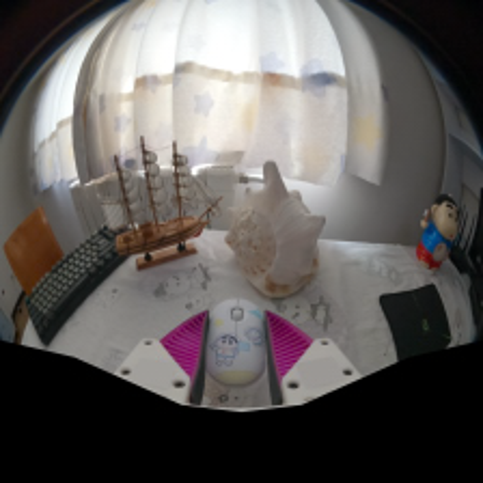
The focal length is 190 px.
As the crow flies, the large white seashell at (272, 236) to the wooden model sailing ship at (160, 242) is 19.9 centimetres.
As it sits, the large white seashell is 16.8 centimetres tall.
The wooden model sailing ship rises 20.2 centimetres from the table.
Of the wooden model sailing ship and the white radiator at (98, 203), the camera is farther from the white radiator.
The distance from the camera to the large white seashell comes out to 28.2 centimetres.
